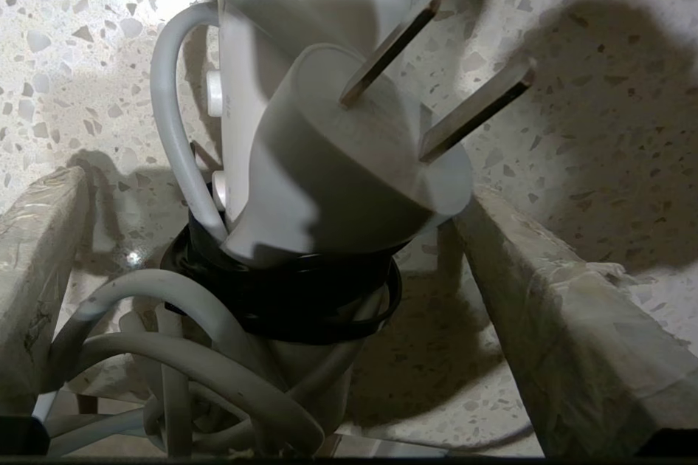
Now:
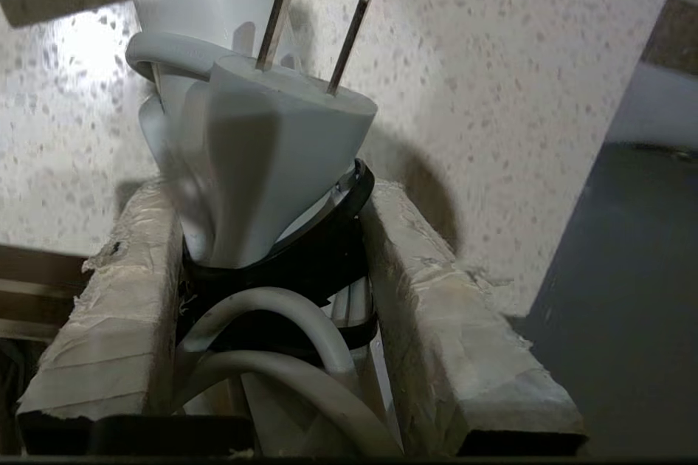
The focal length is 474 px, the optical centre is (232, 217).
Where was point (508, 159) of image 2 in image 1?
[664, 300]
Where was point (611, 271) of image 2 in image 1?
out of view
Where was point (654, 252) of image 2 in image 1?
out of view
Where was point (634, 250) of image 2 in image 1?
out of view
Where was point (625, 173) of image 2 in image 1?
out of view
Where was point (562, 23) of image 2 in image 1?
out of view
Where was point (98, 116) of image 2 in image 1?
hidden
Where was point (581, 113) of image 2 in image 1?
out of view
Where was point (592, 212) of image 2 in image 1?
out of view
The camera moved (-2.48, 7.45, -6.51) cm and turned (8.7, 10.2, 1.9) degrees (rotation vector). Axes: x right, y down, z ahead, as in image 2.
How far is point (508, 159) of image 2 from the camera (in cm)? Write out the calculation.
In image 1: (664, 300)
Lens distortion: too large to triangulate
Estimated depth ~ 23.0 cm
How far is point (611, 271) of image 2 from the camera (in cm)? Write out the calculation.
In image 1: out of view, so can't triangulate
Estimated depth ~ 88.3 cm
